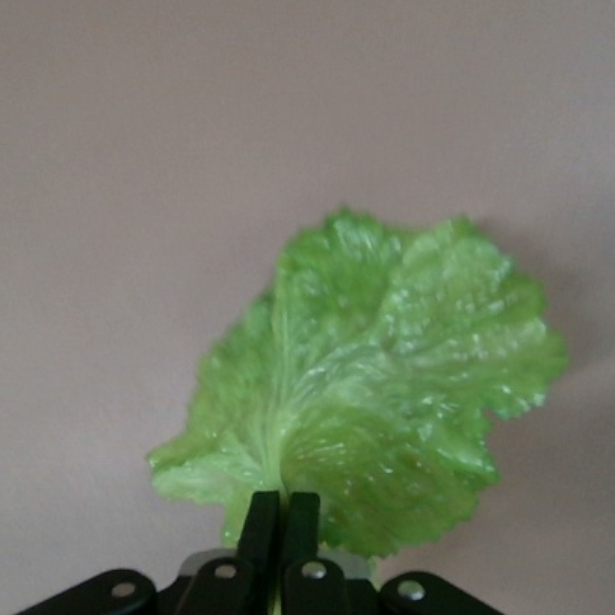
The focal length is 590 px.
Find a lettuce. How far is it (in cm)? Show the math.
Position in the image: (351, 389)
Opposite edges: (248, 310), (491, 482)
Span in the image = sqrt((491 - 248)**2 + (482 - 310)**2) = 298 px
True span ~ 8.9 cm
Depth = focal length * true span / span in the image = 590 * 8.9 / 298 = 17.6 cm
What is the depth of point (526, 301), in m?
0.172
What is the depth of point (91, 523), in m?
0.234
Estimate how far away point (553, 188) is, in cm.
19.5
